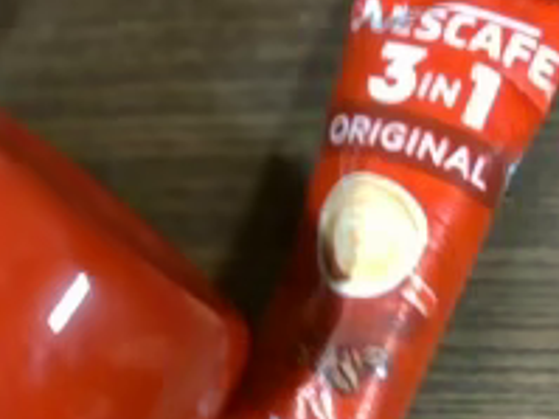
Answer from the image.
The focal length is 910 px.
How far does the camera sit from the point at 442,164 (centimeters)? Round it. Reply in plain English.
=> Approximately 12 centimetres.
Looking at this photo, what's the depth of the point at 557,330 (centimeters)? Round it. Reply in plain English.
=> It's 14 centimetres away.
distance camera the point at 501,400
(Unit: centimeters) Round it. Reply in plain English.
=> 14 centimetres.
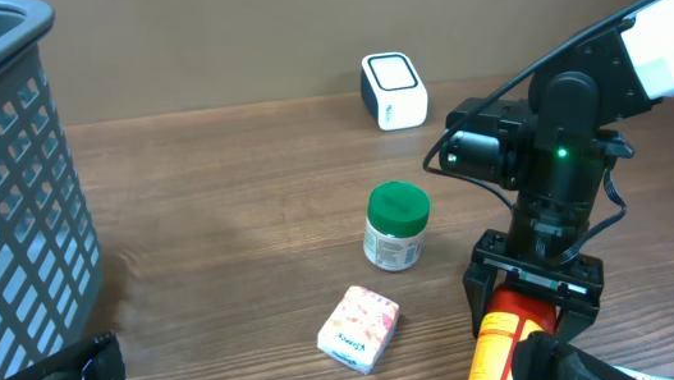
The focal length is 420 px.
How far does the camera sit from the point at 411,279 (centimeters)? Round it. Reply in plain English.
=> Approximately 47 centimetres.
Looking at this photo, what's the depth of the point at 289,86 (centimeters)? Round it. Reply in plain English.
=> It's 78 centimetres away.
distance camera the point at 45,238
(Unit: centimeters) Round it. Reply in plain English.
=> 32 centimetres.
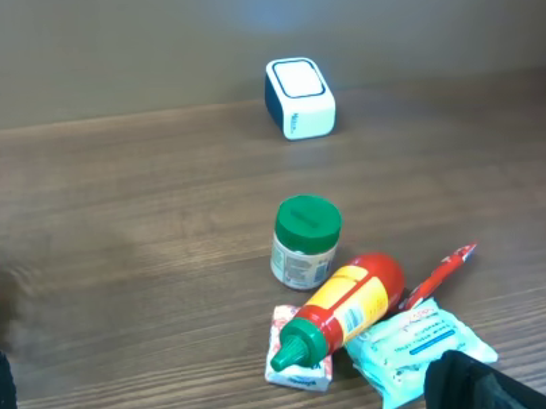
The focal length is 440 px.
How far does the camera sit from the point at 393,141 (centimeters)? Round it. Reply in plain English.
=> Approximately 73 centimetres.
Looking at this photo, what's the depth of the point at 193,30 (centimeters)? Round it. Reply in plain English.
=> It's 71 centimetres away.
distance camera the point at 265,289
(Unit: centimeters) Round it. Reply in plain English.
=> 48 centimetres.
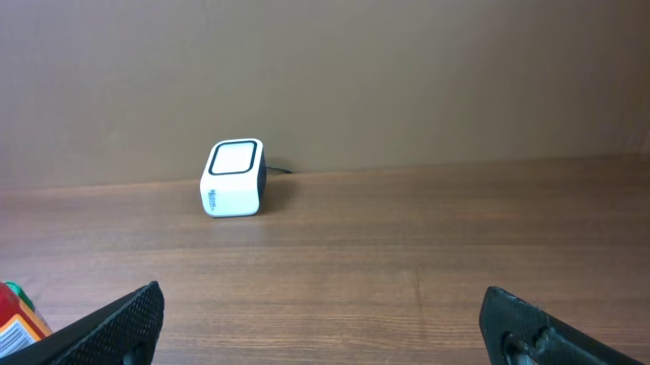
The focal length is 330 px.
How far does the camera sit from the point at 244,178 (centimeters)? Round it. Reply in plain English.
=> Approximately 51 centimetres.
Looking at this photo, what's the depth of the point at 179,321 (centimeters)? Round it. Reply in plain English.
=> It's 34 centimetres away.
distance camera the point at 213,232
(Unit: centimeters) Round it. Reply in plain English.
=> 49 centimetres.
